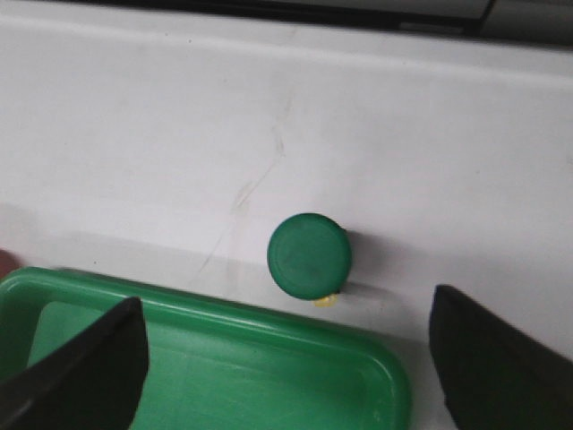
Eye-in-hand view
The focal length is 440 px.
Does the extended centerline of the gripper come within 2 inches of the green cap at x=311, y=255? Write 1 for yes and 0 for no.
1
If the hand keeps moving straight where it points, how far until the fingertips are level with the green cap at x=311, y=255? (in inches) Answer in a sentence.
Along the gripper's pointing direction, the green cap at x=311, y=255 lies ahead of the fingertips by 3.1 inches.
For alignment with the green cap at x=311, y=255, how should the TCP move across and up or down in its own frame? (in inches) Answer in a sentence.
To line the gripper up with the green cap at x=311, y=255 in its own frame, it should move 0.3 inches right and 0.8 inches down.
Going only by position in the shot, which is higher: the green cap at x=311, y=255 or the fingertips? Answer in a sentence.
The green cap at x=311, y=255 is higher in the shot.
